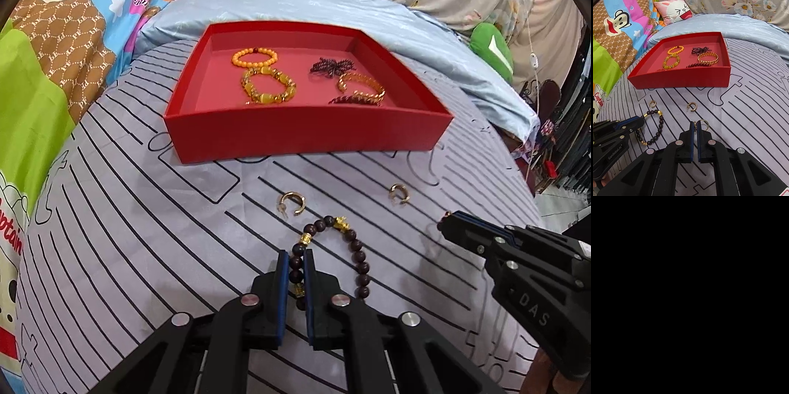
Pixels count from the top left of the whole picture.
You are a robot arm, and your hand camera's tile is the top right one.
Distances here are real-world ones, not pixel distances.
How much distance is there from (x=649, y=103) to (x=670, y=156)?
0.16 meters

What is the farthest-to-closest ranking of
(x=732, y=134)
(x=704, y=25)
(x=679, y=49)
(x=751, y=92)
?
(x=704, y=25), (x=679, y=49), (x=751, y=92), (x=732, y=134)

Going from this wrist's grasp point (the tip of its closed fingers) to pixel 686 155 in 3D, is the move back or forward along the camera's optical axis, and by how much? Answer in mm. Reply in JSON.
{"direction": "back", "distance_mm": 62}

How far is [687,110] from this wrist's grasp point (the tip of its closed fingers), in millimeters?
47

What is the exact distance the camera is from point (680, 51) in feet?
1.00

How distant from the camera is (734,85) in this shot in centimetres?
17.7

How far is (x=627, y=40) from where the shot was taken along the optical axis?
33.5 centimetres

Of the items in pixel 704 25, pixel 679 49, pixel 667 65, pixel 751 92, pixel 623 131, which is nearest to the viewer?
pixel 623 131

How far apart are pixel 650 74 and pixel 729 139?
189 mm

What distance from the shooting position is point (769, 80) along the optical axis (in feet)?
0.54

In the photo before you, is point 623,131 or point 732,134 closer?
point 623,131

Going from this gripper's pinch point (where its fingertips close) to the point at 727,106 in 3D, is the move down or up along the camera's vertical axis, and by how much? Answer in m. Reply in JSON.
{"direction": "up", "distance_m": 0.027}

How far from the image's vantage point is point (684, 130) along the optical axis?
149 millimetres

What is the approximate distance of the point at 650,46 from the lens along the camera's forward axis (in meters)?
0.48

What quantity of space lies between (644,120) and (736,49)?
0.34 m

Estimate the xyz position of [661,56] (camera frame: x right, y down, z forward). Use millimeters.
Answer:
(-117, -163, 325)

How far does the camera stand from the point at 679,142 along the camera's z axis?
79 millimetres

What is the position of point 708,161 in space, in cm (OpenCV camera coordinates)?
(1.4, 5.3, 6.5)

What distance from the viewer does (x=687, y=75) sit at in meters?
0.17

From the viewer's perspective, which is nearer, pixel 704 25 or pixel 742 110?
pixel 742 110

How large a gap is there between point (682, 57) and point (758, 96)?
24.2 cm

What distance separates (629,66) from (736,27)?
59.0 cm

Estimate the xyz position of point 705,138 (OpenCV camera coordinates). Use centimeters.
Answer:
(1.5, 4.1, 8.8)

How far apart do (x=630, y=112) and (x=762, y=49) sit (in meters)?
0.49

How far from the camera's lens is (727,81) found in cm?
16.3

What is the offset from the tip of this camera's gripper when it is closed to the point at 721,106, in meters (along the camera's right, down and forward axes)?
(0.046, -0.027, 0.031)

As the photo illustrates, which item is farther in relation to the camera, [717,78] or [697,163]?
[717,78]
